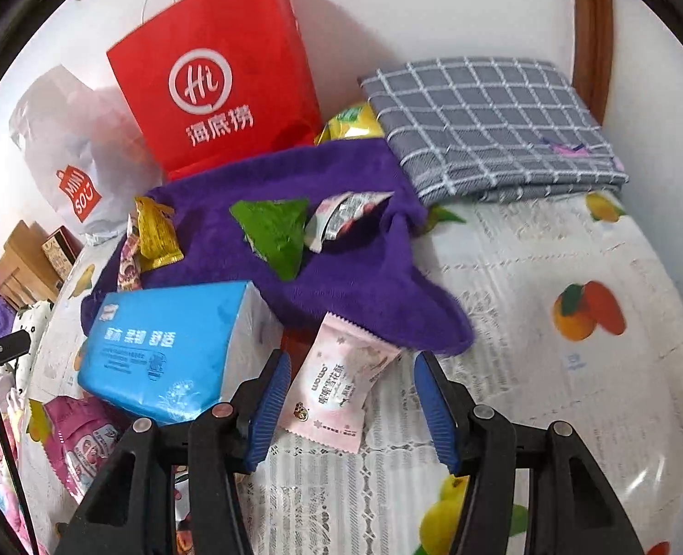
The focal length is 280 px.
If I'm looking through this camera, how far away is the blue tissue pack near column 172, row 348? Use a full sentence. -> The range from the camera to the blue tissue pack near column 172, row 348 is 13 centimetres.
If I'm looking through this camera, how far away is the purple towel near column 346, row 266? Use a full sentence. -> The range from the camera to the purple towel near column 346, row 266 is 22 centimetres.
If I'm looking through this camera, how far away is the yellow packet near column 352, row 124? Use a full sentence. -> The range from the camera to the yellow packet near column 352, row 124 is 30 centimetres.
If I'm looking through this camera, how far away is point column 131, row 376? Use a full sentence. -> The range from the camera to point column 131, row 376 is 13 centimetres.
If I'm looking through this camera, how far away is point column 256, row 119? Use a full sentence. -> The range from the camera to point column 256, row 119 is 29 centimetres.
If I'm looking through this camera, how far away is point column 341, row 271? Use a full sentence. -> The range from the camera to point column 341, row 271 is 21 centimetres.
